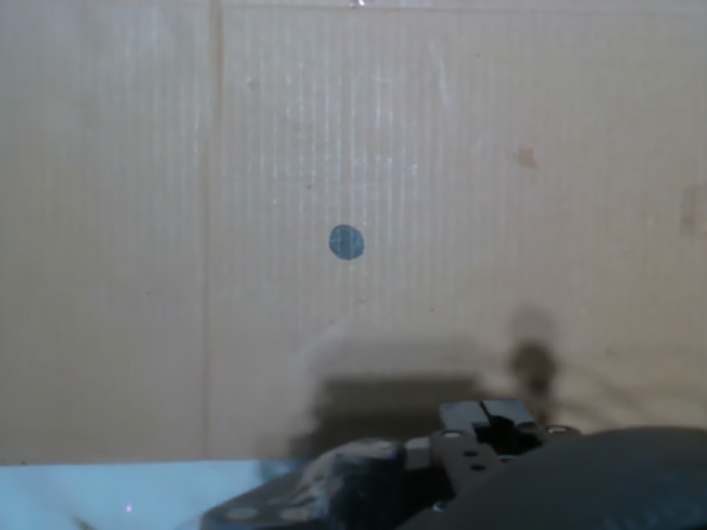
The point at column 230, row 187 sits 41 cm from the camera.
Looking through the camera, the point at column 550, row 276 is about 42 cm away.
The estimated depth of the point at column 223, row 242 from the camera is 41 cm.
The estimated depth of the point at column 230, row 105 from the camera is 41 cm.
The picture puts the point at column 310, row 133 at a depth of 41 cm.
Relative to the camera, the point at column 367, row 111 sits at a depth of 41 cm.
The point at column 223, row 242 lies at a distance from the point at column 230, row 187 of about 3 cm.
